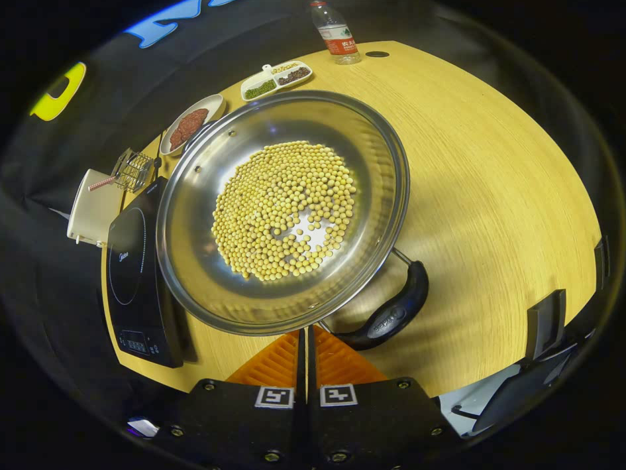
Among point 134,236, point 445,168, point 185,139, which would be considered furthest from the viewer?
point 185,139

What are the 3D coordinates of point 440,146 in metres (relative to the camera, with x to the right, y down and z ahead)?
(0.150, -0.117, 0.197)

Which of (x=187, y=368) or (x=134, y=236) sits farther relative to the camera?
(x=134, y=236)

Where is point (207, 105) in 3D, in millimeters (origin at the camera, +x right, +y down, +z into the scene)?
(-272, -392, 408)

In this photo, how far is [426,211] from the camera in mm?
186

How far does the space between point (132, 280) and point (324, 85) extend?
51.6cm

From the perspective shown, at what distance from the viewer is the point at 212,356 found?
224mm

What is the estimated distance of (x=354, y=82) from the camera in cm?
27.7

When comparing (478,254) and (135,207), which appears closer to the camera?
(478,254)

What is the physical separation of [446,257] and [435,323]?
0.225 feet

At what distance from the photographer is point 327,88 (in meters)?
0.294

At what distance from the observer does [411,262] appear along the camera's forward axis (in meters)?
0.172

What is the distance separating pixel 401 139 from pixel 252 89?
1.205 ft

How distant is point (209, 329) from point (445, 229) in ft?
1.024

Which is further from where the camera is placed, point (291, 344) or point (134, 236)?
point (134, 236)

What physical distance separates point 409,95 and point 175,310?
518 mm

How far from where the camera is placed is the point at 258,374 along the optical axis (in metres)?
0.076

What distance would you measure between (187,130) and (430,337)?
23.24 inches

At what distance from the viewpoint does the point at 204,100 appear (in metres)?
0.402

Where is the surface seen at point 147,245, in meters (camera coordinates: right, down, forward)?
(-0.253, 0.017, 0.254)

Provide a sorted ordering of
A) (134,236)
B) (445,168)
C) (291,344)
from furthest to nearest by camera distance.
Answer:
1. (134,236)
2. (445,168)
3. (291,344)

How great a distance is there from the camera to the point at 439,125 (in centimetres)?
20.3

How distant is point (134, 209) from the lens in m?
0.300
